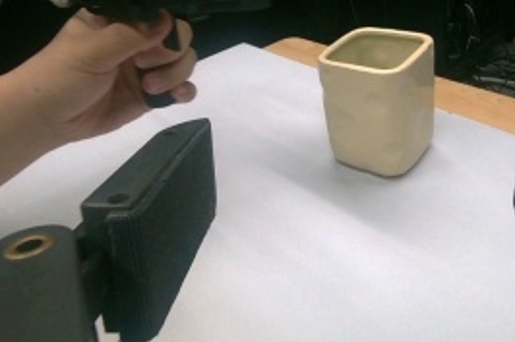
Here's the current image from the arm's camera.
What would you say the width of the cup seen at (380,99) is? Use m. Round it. about 0.09m
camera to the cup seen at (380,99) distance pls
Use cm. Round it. about 33cm
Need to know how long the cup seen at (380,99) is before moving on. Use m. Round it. about 0.13m
